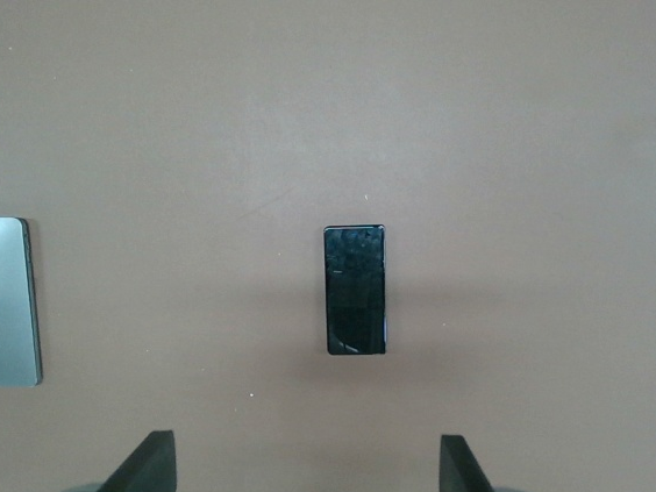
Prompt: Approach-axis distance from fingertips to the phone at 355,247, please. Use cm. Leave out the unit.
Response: 37.8

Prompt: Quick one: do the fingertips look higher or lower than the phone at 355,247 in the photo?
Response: lower

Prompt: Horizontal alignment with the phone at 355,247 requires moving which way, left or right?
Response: right

